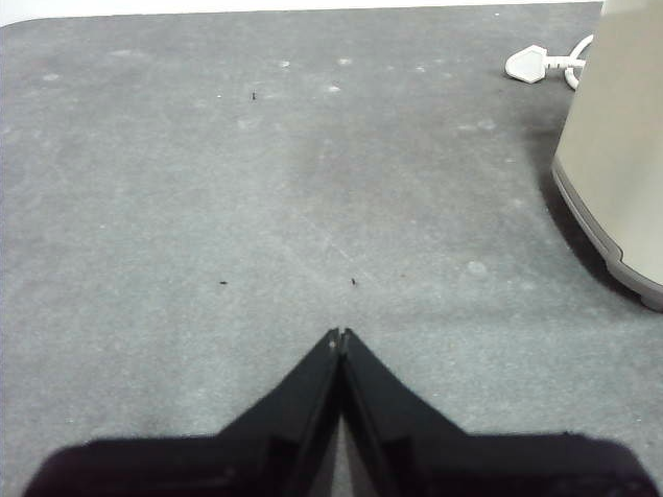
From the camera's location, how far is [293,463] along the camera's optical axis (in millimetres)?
71

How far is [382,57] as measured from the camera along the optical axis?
1.715 feet

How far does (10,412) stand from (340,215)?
20.1cm

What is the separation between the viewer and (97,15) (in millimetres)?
655

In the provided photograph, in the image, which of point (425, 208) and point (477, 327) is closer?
point (477, 327)

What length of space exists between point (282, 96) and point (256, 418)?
0.406 m

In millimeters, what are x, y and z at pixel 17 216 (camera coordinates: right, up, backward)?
(-205, 21, -315)

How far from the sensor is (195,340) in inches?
9.30

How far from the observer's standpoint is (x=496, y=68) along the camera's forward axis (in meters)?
0.493

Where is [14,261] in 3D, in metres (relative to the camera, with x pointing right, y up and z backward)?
(-0.186, -0.008, -0.282)

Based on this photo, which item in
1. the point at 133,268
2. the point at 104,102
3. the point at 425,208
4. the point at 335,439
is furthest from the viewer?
the point at 104,102

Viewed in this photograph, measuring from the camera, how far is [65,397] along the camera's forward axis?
21.5cm

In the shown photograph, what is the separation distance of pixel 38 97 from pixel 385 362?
0.428 metres

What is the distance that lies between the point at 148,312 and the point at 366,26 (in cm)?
49.2

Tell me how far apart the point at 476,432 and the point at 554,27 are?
1.845ft

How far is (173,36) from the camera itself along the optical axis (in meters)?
0.583

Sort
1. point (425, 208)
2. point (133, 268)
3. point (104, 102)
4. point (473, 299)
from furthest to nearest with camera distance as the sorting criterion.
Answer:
point (104, 102), point (425, 208), point (133, 268), point (473, 299)

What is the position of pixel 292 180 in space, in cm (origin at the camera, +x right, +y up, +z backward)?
(-2.8, 5.0, -34.4)

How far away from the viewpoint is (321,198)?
32.5 centimetres

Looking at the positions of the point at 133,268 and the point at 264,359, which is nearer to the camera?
the point at 264,359

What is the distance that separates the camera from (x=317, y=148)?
376mm

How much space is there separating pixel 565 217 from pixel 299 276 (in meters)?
0.176
